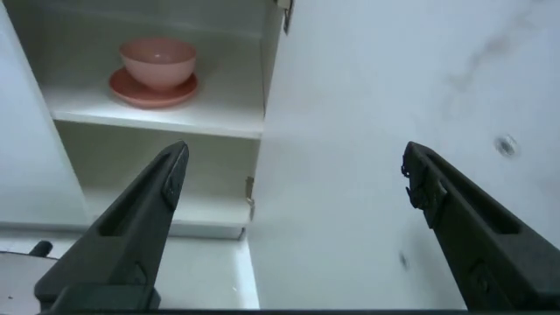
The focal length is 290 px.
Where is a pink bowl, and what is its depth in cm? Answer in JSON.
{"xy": [156, 73], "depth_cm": 53.0}
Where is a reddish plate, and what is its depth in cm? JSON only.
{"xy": [136, 94], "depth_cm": 53.9}
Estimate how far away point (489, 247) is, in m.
0.072
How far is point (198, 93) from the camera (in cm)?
60.2
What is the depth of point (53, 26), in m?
0.679
